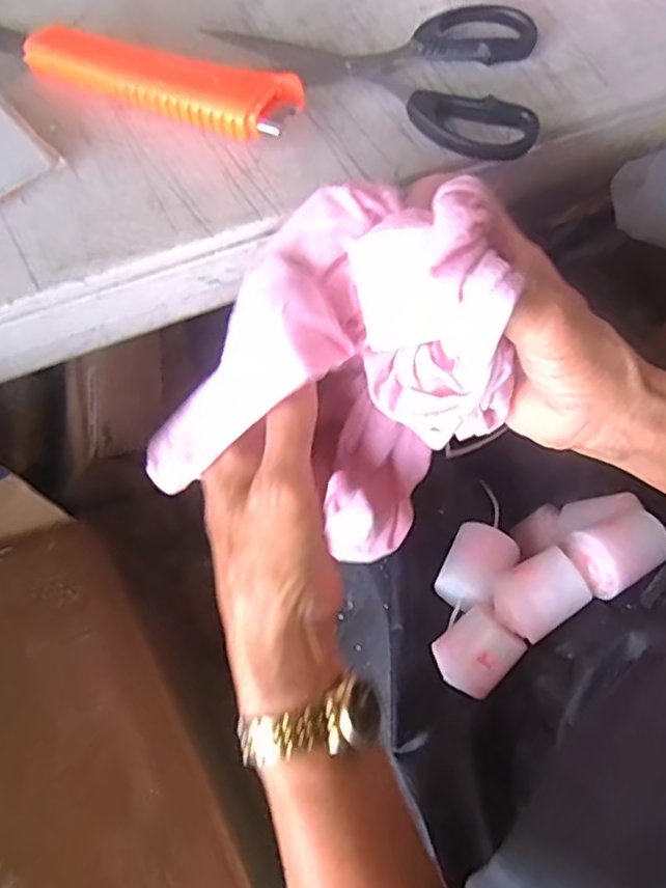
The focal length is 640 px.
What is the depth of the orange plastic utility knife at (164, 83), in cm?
30.1
